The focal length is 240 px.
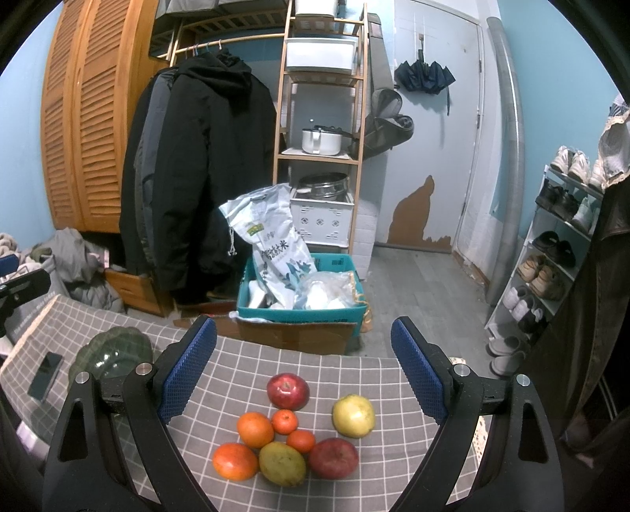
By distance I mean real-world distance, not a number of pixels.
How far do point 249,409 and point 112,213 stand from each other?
2.902 feet

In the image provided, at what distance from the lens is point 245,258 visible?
783mm

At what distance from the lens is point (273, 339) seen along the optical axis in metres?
0.67

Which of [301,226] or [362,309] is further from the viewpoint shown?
[301,226]

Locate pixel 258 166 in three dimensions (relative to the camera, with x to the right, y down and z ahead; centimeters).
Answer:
(-15.8, -30.5, 79.0)

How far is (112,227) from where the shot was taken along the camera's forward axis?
30.20 inches

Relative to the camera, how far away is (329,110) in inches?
37.31

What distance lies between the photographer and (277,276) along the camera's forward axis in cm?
70.3

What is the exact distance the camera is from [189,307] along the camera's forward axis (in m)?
0.91

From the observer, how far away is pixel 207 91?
569mm

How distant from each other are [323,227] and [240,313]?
417 mm

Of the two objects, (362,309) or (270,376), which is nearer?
(270,376)

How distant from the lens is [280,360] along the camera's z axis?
0.45 m

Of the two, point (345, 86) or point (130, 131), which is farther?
point (345, 86)

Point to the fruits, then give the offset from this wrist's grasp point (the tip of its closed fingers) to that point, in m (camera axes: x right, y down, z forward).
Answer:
[290,426], offset (-0.023, 0.237, 0.187)

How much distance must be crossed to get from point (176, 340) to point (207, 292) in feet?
1.88

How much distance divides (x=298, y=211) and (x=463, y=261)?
1.47 metres

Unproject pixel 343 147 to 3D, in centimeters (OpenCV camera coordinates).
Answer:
(15.6, -43.6, 91.2)
